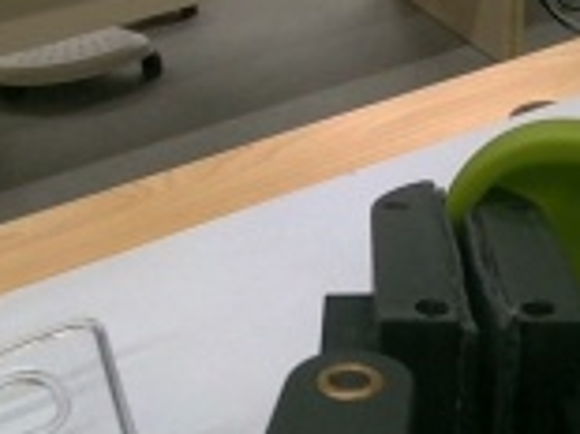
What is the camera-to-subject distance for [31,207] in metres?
1.643

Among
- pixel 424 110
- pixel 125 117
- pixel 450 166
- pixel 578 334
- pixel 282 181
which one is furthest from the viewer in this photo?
pixel 125 117

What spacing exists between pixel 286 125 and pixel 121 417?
1.477 m

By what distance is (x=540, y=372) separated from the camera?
75 mm

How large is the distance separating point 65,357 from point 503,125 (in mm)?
295

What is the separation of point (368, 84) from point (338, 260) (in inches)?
58.16

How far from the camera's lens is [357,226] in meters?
0.432

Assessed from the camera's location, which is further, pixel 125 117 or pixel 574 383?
pixel 125 117

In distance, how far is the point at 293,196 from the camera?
460mm

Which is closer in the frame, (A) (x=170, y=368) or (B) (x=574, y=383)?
(B) (x=574, y=383)

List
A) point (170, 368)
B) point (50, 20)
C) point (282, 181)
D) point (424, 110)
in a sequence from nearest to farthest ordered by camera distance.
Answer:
1. point (170, 368)
2. point (282, 181)
3. point (424, 110)
4. point (50, 20)

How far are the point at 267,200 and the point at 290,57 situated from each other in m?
1.534

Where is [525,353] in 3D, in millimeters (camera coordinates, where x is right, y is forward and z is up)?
(22, 75, -13)

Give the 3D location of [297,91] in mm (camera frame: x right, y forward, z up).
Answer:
(22, 1855, 286)

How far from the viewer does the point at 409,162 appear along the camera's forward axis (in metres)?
0.470

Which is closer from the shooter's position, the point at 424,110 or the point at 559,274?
the point at 559,274

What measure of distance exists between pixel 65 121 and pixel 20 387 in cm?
163.5

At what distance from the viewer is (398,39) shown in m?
1.996

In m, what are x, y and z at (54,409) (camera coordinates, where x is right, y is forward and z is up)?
(-0.092, 0.331, -0.076)

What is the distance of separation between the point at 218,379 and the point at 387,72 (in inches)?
62.45

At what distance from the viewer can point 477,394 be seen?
8.2 cm

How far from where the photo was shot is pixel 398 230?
0.096 m

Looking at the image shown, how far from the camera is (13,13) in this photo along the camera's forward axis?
1408mm
